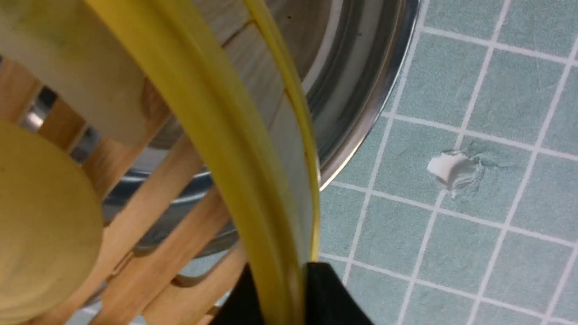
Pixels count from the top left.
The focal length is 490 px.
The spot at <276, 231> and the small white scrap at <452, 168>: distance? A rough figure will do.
around 221 mm
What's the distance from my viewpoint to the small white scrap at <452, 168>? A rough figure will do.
around 281 mm
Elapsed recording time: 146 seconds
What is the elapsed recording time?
146 seconds
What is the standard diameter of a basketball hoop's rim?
A standard basketball rim has an inner diameter of 18 inches, or about 46 centimetres.
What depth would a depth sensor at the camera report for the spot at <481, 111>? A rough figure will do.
around 272 mm
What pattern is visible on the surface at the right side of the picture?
The surface bears a grid of pale lines that divides it into squares.
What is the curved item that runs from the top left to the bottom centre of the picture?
It appears to be a curved yellow strip or band, seen close to the camera.
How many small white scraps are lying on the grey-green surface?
There is one small white scrap on the surface.
